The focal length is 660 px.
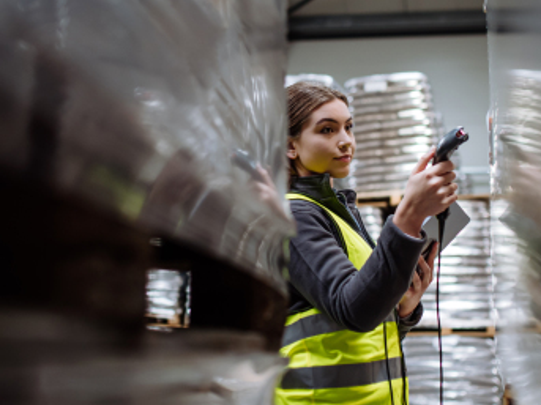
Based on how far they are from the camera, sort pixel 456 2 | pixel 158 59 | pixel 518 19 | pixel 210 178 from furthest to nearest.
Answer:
pixel 456 2
pixel 518 19
pixel 210 178
pixel 158 59

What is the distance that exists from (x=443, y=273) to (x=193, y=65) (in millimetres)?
3840

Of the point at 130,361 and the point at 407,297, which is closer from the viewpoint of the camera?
the point at 130,361

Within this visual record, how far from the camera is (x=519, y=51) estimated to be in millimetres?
763

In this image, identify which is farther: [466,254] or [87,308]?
[466,254]

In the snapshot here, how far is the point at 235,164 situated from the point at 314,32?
266 inches

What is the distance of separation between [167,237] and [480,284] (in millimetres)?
3924

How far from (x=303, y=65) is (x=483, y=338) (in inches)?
163

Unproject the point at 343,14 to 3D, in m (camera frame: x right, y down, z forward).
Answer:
(0.78, -2.01, 6.99)

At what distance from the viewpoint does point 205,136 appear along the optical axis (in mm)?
393

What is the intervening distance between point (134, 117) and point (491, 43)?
3.55 ft

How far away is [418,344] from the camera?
4.07 m

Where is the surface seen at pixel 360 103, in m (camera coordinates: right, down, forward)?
(0.55, -0.61, 4.01)

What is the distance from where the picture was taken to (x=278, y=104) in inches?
26.6

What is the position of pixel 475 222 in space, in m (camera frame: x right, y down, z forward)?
(1.27, 0.13, 4.05)

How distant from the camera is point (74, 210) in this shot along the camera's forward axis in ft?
0.82

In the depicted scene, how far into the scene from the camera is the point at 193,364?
0.41 meters

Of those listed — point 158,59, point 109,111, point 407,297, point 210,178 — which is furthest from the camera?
point 407,297

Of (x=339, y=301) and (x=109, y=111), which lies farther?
(x=339, y=301)

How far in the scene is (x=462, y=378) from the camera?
3926 mm

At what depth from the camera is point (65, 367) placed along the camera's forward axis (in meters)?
0.25

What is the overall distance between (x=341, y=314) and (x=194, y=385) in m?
0.80

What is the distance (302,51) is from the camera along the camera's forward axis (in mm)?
7231
